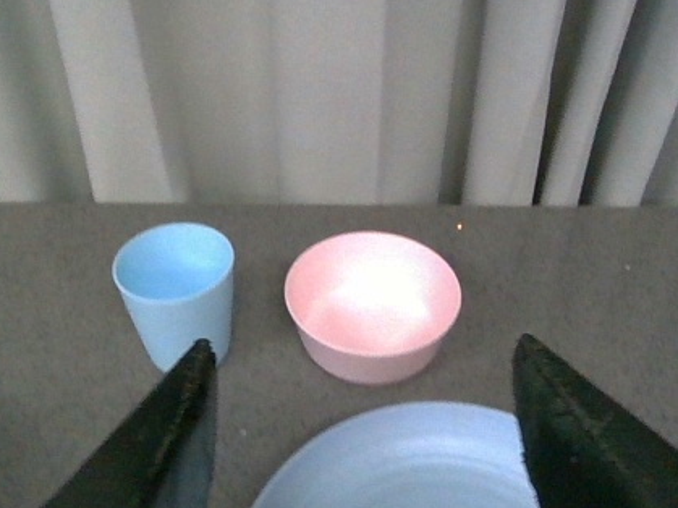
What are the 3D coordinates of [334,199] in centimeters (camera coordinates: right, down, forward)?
(-0.5, -5.0, 59.3)

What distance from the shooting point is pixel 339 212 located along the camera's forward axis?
0.59 m

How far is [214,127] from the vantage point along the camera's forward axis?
1.851 ft

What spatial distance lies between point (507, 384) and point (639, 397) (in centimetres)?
8.5

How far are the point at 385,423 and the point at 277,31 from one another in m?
0.30

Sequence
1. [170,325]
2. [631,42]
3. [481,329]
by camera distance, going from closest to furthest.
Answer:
1. [170,325]
2. [481,329]
3. [631,42]

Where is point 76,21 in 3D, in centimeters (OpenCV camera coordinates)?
(-19.9, -17.6, 46.8)

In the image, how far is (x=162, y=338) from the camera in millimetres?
406

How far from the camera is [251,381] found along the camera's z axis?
1.438 feet

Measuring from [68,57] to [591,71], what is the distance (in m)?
0.41

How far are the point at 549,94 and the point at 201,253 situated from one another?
0.32 metres

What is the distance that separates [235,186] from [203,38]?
0.492ft

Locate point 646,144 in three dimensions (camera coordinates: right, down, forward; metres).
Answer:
(0.261, -0.093, 0.554)

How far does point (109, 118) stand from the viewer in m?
0.53

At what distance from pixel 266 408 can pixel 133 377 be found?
9.7 centimetres

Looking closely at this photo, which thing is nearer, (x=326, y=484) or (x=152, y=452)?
(x=152, y=452)

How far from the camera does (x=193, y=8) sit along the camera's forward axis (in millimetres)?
491

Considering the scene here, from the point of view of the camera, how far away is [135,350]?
1.508 feet

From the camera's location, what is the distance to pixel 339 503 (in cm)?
36.1

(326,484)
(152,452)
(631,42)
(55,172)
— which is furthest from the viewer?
(55,172)

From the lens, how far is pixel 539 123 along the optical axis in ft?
1.76

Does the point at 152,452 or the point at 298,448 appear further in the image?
the point at 298,448

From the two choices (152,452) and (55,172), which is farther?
(55,172)
